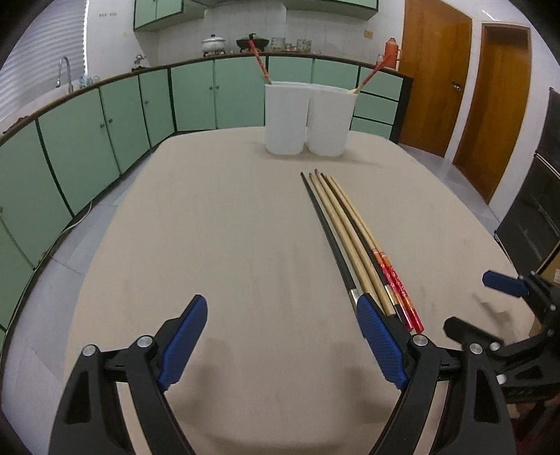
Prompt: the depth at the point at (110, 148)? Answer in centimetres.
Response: Roughly 109 cm

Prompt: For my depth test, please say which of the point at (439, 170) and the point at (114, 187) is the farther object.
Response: The point at (439, 170)

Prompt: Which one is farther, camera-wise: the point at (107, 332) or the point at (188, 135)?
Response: The point at (188, 135)

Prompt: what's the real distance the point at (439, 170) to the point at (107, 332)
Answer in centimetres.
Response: Roughly 244 cm

